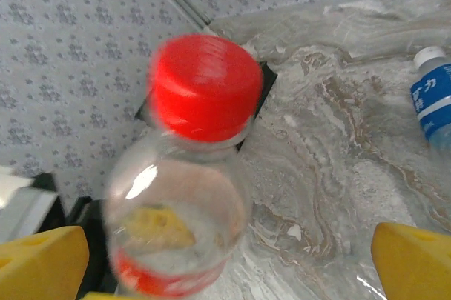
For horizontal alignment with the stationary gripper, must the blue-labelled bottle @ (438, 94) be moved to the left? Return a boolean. true
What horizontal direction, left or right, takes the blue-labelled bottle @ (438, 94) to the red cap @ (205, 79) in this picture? left
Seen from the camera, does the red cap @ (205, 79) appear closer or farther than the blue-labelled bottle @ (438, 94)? closer
